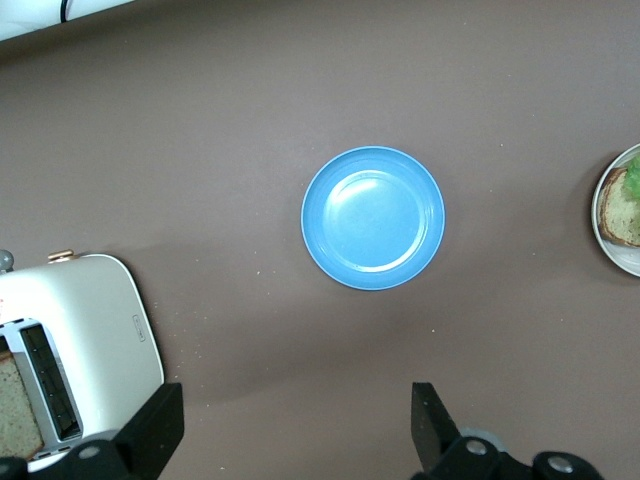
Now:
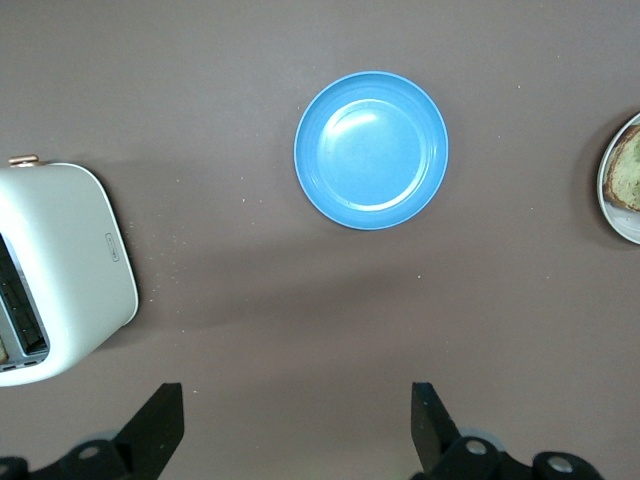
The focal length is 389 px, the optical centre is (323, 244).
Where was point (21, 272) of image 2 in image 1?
[58, 359]
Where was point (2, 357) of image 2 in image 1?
[38, 445]
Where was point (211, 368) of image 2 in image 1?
[237, 442]
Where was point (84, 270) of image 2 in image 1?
[114, 352]
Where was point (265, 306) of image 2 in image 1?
[286, 373]
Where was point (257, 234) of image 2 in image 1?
[273, 303]
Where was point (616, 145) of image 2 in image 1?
[602, 188]
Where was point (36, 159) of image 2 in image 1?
[71, 253]
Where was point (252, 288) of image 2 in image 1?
[272, 356]
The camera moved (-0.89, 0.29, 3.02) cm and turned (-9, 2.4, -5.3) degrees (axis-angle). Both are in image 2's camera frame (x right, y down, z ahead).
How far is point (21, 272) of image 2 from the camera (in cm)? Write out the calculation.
In image 1: (58, 359)
Lens distortion: small
With the camera's turn undone = (58, 359) rotated by (9, -2.4, 5.3) degrees = (35, 272)
Parallax in x = 35 − 21 = 14 px
Pixels from centre = 35 − 323 = -288 px
Depth = (focal length × move right − pixels from centre × move ahead) ÷ parallax = (389 × (-0.89) − (-288) × 3.02) ÷ 14 = (-346.21 − (-869.76)) ÷ 14 = 523.55 ÷ 14 = 37.4 cm
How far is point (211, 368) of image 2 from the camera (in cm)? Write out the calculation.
In image 1: (237, 442)
Lens distortion: small
With the camera's turn undone = (237, 442) rotated by (9, -2.4, 5.3) degrees = (211, 363)
Parallax in y = 363 − 368 = -5 px, too small to triangulate
Depth ≈ 57.9 cm
